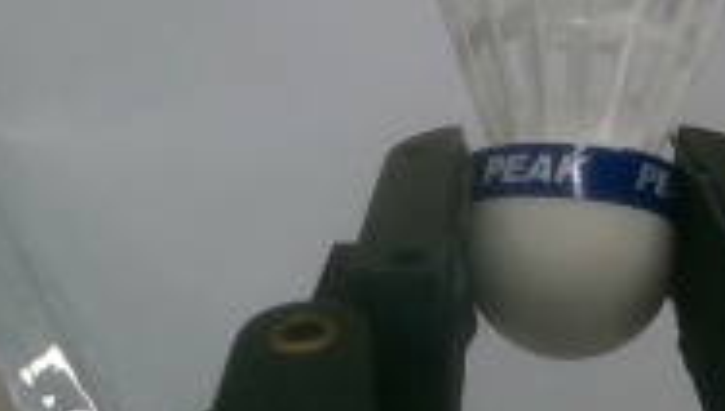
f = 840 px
Query: The spot at pixel (246, 48) is how far from the camera?
(a) 108.4 cm
(b) 60.6 cm
(c) 33.9 cm
(d) 18.9 cm
Result: (c) 33.9 cm
Query: By how much does the camera's distance to the spot at pixel (459, 83) exceed its distance to the spot at pixel (1, 129)?
(a) 4.9 cm
(b) 8.8 cm
Result: (a) 4.9 cm
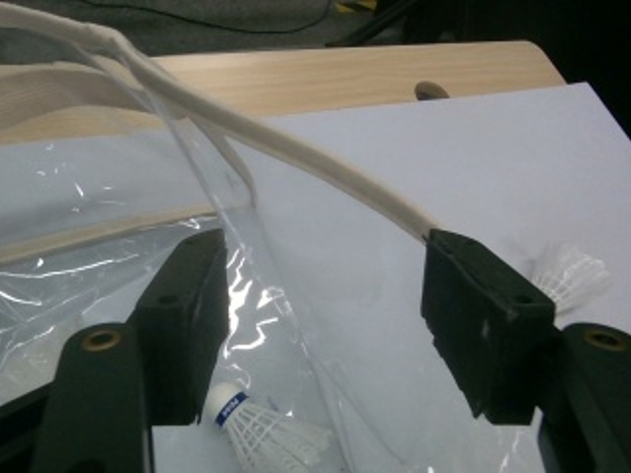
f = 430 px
Query: The bag near (64, 296) is how far from the camera?
(a) 55.8 cm
(b) 114.3 cm
(c) 27.2 cm
(d) 234.2 cm
Result: (c) 27.2 cm
Query: By how much does the camera's distance to the spot at pixel (460, 225) exceed its distance to the shuttlecock near (265, 430)?
(a) 174.7 cm
(b) 37.4 cm
(c) 80.8 cm
(d) 17.3 cm
Result: (d) 17.3 cm
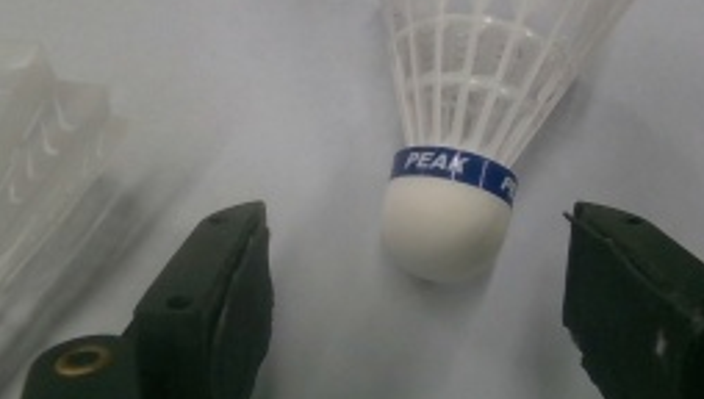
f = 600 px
Query: The white feather shuttlecock near (494, 45) is how far from the camera?
(a) 11.5 cm
(b) 2.1 cm
(c) 6.6 cm
(d) 3.7 cm
Result: (a) 11.5 cm
Query: By how much does the camera's distance to the spot at pixel (685, 48) exceed its distance to the spot at pixel (489, 167)?
(a) 6.9 cm
(b) 13.0 cm
(c) 3.7 cm
Result: (a) 6.9 cm
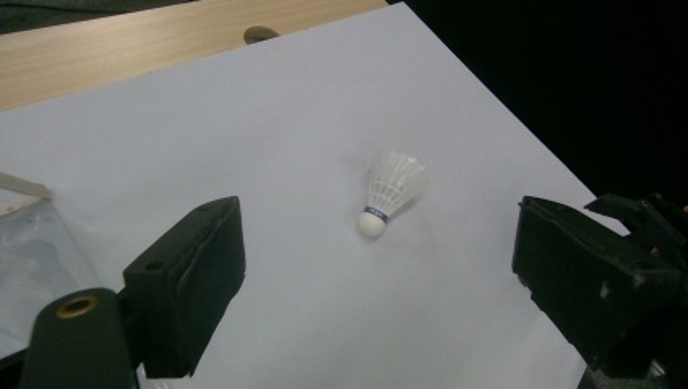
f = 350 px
Query: The shuttlecock near (390, 193) is how far from the camera?
(a) 23.2 cm
(b) 32.7 cm
Result: (b) 32.7 cm
